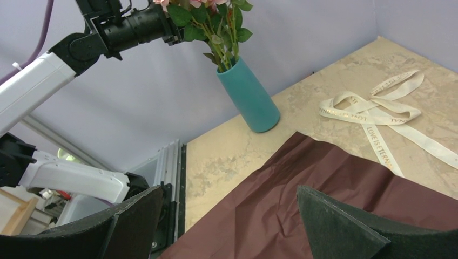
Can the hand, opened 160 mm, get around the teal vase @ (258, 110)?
yes
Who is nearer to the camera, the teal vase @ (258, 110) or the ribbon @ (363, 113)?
the ribbon
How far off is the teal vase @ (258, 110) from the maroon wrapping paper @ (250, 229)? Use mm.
approximately 295 mm
